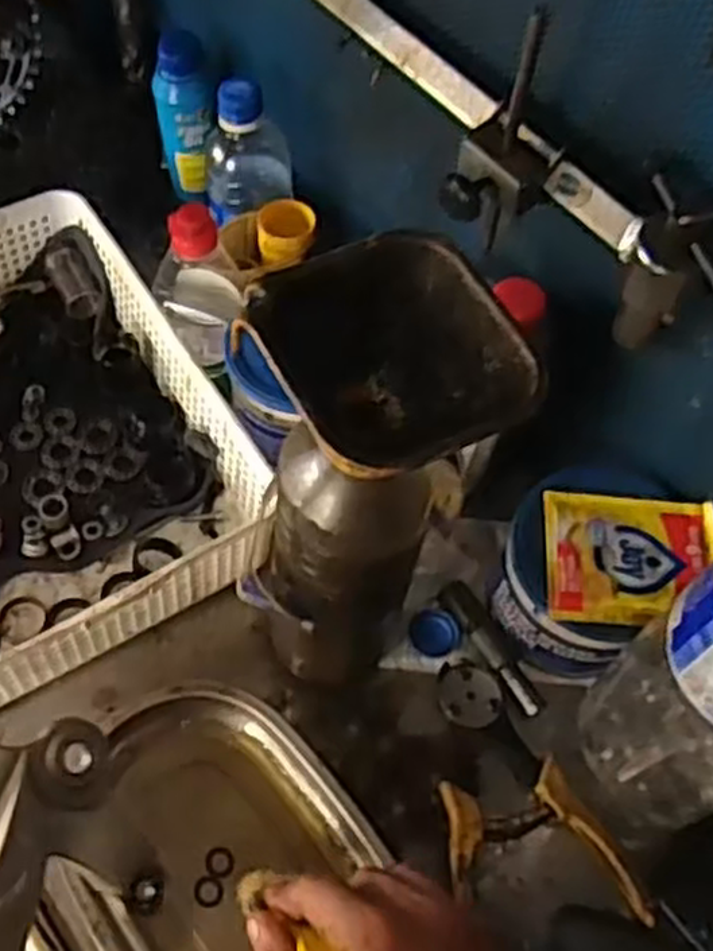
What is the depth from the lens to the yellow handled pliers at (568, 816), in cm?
55.2
